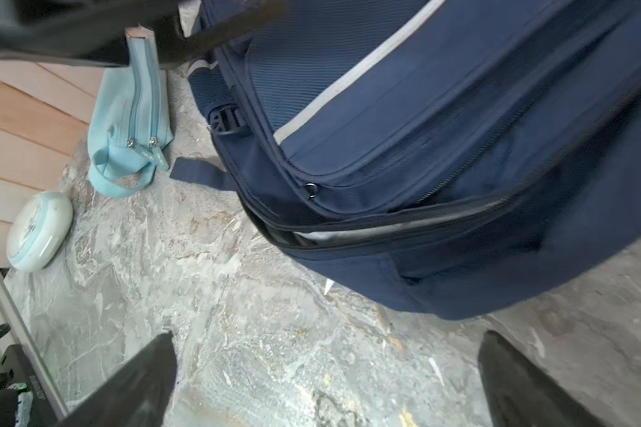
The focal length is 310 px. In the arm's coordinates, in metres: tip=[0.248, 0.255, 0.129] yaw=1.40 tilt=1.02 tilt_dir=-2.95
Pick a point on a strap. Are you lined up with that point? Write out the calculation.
Strap: at (194, 171)
Going straight down, the gripper lands at: (418, 340)
Gap right in the image ~ -0.218 m
Gap up in the image ~ 0.154 m
Image right, in the arm's axes = (cos(yaw), sin(yaw)) = (cos(1.40), sin(1.40)) = (0.170, 0.985)
Image up, in the arm's axes = (-sin(yaw), cos(yaw)) = (-0.985, 0.170)
Move = gap right * image right + gap up * image up = -0.218 * (0.170, 0.985) + 0.154 * (-0.985, 0.170) = (-0.189, -0.189) m
Target = tip + move = (0.248, 0.255) + (-0.189, -0.189) = (0.059, 0.066) m
Length of the move = sqrt((-0.189)**2 + (-0.189)**2) = 0.267 m
Lined up (within 0.02 m)? 0.267 >= 0.02, so no
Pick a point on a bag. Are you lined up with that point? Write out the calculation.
Bag: at (129, 130)
Going straight down, the gripper lands at: (418, 340)
Gap right in the image ~ -0.298 m
Gap up in the image ~ 0.207 m
Image right, in the arm's axes = (cos(yaw), sin(yaw)) = (cos(1.40), sin(1.40)) = (0.170, 0.985)
Image up, in the arm's axes = (-sin(yaw), cos(yaw)) = (-0.985, 0.170)
Move = gap right * image right + gap up * image up = -0.298 * (0.170, 0.985) + 0.207 * (-0.985, 0.170) = (-0.255, -0.258) m
Target = tip + move = (0.248, 0.255) + (-0.255, -0.258) = (-0.007, -0.003) m
Length of the move = sqrt((-0.255)**2 + (-0.258)**2) = 0.363 m
Lined up (within 0.02 m)? 0.363 >= 0.02, so no
